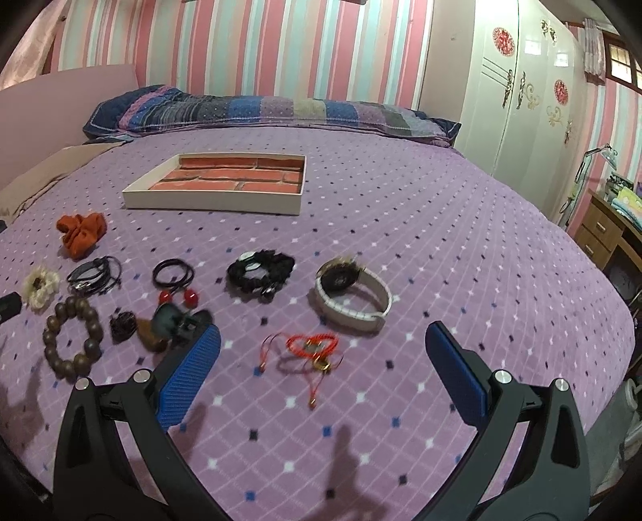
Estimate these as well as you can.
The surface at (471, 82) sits 39.7 inches from the camera.
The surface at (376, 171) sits 24.5 inches from the camera.
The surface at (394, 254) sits 12.6 inches from the camera.
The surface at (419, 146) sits 43.7 inches from the camera.
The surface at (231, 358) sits 7.0 inches from the camera.
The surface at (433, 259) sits 12.7 inches from the camera.
